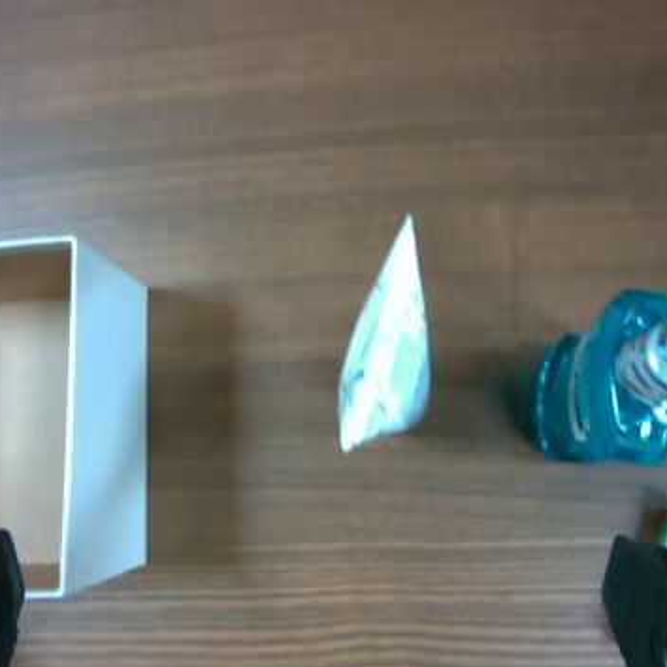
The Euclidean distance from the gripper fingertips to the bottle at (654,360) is 17.2cm.
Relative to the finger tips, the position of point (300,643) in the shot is lower.
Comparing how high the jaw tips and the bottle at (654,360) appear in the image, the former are lower.
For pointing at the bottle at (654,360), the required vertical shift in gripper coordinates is down.
